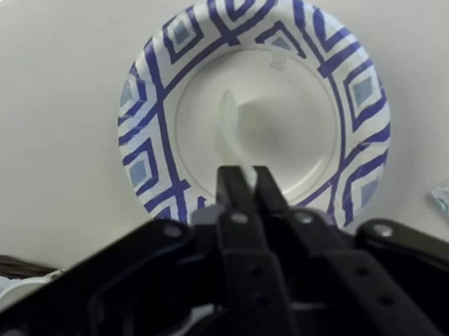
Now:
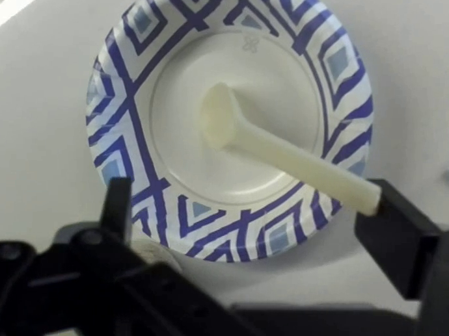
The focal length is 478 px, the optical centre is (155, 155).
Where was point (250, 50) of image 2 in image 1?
[276, 68]
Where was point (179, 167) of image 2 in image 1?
[200, 170]
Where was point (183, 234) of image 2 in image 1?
hidden
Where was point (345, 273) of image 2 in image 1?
hidden
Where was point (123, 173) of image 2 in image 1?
[149, 174]
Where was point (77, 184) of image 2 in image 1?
[97, 180]
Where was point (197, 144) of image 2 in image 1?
[219, 151]
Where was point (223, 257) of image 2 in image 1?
hidden
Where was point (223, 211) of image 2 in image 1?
hidden
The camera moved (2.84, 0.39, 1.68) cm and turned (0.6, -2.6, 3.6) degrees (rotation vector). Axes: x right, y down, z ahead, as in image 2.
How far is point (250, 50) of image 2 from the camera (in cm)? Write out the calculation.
Match in image 1: (276, 68)
Lens distortion: small
Corrected for the turn = (276, 68) rotated by (-0.6, 2.6, -3.6) degrees = (293, 64)
Disparity in x = 293 − 250 = 43 px
Pixels from centre = 293 − 155 = 138 px
Depth = (focal length × move right − pixels from centre × move ahead) / disparity = (478 × 2.84 − 138 × 1.68) / 43 = (1357.52 − 231.84) / 43 = 1125.68 / 43 = 26.2 cm
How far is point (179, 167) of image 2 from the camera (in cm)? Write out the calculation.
Match in image 1: (200, 170)
Lens distortion: small
Corrected for the turn = (200, 170) rotated by (-0.6, 2.6, -3.6) degrees = (223, 172)
Disparity in x = 223 − 179 = 44 px
Pixels from centre = 223 − 155 = 68 px
Depth = (focal length × move right − pixels from centre × move ahead) / disparity = (478 × 2.84 − 68 × 1.68) / 44 = (1357.52 − 114.24) / 44 = 1243.28 / 44 = 28.3 cm
